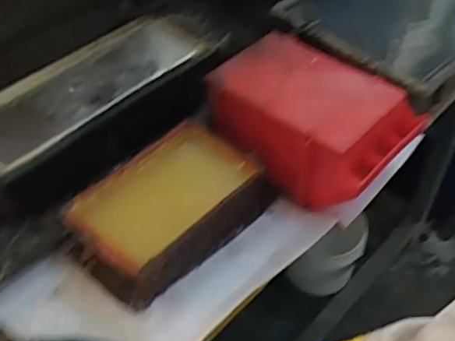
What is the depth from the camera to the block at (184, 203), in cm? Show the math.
Opposite edges: (87, 271), (240, 149)
Actual size across the line of sight ≈ 22.2 cm
Size in the image = √((240 − 87)² + (271 − 149)²) = 196 px
Focal length ≈ 540 px
Depth = focal length × actual size / size in the image = 540 × 22.2 / 196 = 61.2 cm
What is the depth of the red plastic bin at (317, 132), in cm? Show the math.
Opposite edges: (246, 48), (375, 176)
Actual size across the line of sight ≈ 22.1 cm
Size in the image = √((375 − 246)² + (176 − 48)²) = 182 px
Depth = focal length × actual size / size in the image = 540 × 22.1 / 182 = 65.6 cm
